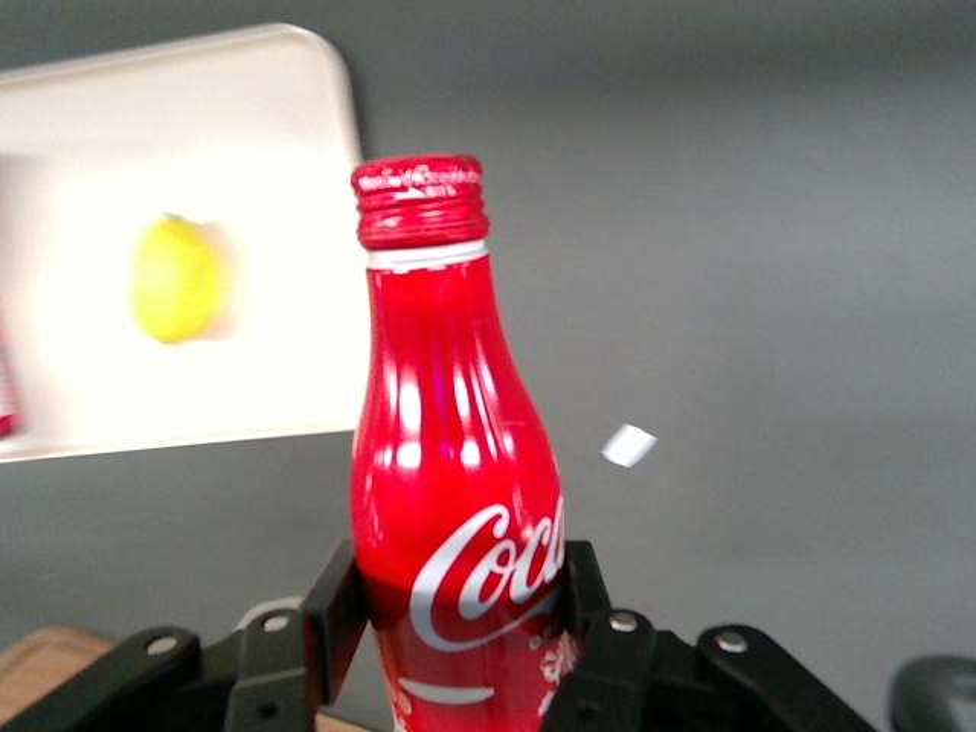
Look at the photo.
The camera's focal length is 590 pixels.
<question>To bring the camera into contact with one of the yellow lemon or the bottle at pixel (455, 494), which needs less travel?</question>
<answer>The bottle</answer>
<question>The gripper is over the bottle at pixel (455, 494) and must go to the yellow lemon. Which way across the image should it move, left or right?</question>
<answer>Left</answer>
<question>Someone says the bottle at pixel (455, 494) is nearer to the camera than the yellow lemon. Are they right?</question>
<answer>Yes</answer>
<question>If the bottle at pixel (455, 494) were packed so it is in the same image column as the yellow lemon, would that mean pushing it right?</question>
<answer>No</answer>
